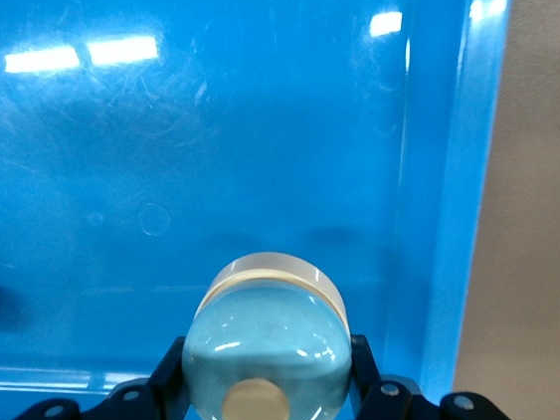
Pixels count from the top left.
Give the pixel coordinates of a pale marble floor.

not in the image

Can you tell me whether point (328, 134) or the blue tray at (442, 190) is closer to the camera?

the blue tray at (442, 190)

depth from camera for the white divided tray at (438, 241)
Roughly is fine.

no white divided tray visible

